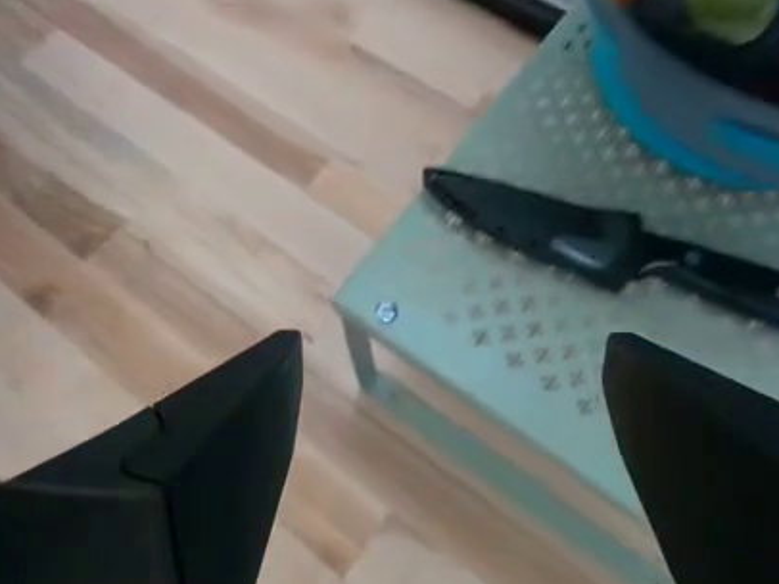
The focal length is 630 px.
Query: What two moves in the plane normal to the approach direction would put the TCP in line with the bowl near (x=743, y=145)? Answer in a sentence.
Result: Correction is 100 millimeters to the right and 18 millimeters up.
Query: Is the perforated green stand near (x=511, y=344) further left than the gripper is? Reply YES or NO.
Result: NO
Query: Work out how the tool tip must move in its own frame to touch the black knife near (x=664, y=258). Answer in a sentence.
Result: Measured from the fingertips in the end effector's frame, the black knife near (x=664, y=258) lies 99 millimeters to the right, 36 millimeters down and 142 millimeters forward.
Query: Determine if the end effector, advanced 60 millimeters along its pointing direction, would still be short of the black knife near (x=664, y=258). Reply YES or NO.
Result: YES
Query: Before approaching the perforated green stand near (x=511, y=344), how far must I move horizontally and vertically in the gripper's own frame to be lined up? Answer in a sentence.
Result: The sideways and vertical offset from the gripper's axis to the perforated green stand near (x=511, y=344) is 36 millimeters to the right and 68 millimeters down.
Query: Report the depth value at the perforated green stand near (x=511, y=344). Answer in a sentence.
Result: Its depth is about 253 millimeters.
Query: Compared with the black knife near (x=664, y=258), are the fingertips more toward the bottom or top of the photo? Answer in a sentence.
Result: The fingertips are nearer the bottom of the photo than the black knife near (x=664, y=258).
